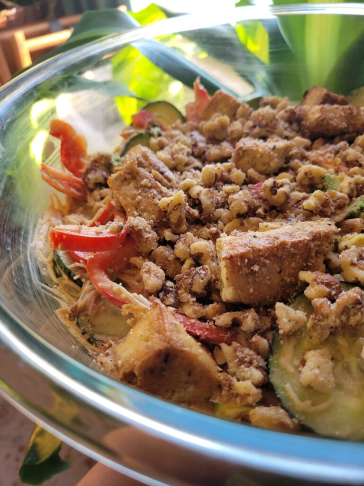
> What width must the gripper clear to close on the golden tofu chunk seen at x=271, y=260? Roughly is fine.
2cm
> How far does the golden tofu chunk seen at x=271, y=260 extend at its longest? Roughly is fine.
4cm
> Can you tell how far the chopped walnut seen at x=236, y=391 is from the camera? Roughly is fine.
16cm
